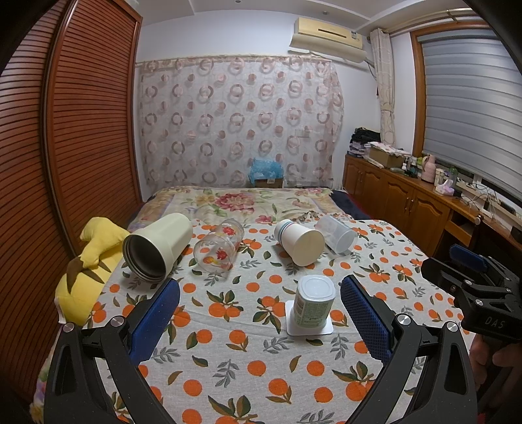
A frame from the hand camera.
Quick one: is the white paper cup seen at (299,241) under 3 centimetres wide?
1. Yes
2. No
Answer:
2
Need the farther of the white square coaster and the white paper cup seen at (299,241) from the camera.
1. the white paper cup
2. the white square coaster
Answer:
1
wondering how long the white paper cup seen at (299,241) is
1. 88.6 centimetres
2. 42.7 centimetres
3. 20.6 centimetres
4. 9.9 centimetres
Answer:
4
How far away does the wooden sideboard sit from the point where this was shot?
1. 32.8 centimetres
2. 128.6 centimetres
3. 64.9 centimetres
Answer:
2
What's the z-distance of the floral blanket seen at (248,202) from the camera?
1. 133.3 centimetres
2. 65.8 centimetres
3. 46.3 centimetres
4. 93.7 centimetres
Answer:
1
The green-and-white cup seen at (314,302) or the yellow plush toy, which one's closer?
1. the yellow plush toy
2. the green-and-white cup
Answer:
2
